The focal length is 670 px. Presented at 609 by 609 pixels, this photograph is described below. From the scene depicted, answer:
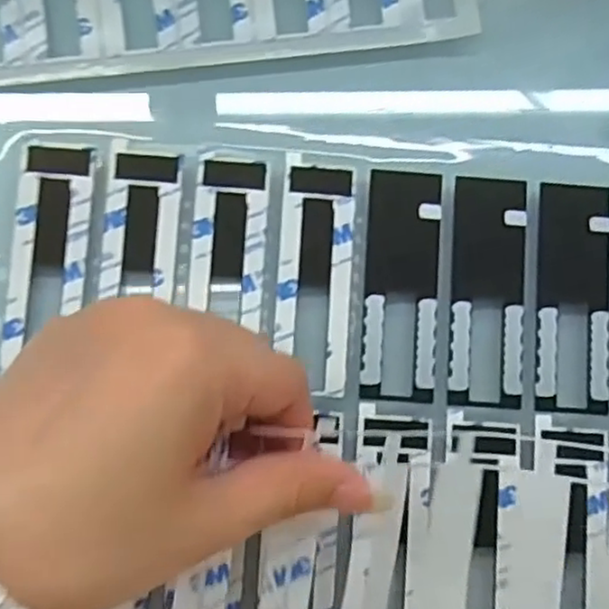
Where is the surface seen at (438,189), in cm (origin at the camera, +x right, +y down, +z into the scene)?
(5.0, -4.4, 26.1)

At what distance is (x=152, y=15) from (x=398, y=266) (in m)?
0.134

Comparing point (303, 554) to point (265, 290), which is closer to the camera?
point (303, 554)

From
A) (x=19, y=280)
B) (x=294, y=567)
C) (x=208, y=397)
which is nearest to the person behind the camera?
(x=208, y=397)

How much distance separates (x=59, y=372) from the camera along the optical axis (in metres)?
0.172

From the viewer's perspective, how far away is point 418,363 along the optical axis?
253 millimetres

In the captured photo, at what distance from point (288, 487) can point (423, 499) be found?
73 mm

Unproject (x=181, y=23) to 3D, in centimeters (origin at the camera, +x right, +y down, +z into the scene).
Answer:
(-4.7, -10.7, 25.8)

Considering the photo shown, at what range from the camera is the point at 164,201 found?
9.83 inches

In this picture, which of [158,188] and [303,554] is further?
[158,188]

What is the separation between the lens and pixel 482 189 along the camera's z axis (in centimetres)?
26.4

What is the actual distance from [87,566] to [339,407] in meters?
0.114

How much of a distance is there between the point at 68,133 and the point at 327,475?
0.157 metres

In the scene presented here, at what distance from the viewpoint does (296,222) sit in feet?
0.834

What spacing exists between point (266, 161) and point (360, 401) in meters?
0.096

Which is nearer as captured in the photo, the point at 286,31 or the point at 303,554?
the point at 303,554

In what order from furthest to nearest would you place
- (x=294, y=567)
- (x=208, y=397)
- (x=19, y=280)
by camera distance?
(x=19, y=280)
(x=294, y=567)
(x=208, y=397)

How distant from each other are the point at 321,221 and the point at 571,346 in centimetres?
10.4

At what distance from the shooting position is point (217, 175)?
253 mm

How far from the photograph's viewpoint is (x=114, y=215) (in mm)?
247

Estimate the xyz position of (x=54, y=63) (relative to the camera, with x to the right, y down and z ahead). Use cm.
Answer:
(-9.5, -9.1, 25.2)

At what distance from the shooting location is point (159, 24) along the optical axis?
0.257 m

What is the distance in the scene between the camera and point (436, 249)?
0.259 m
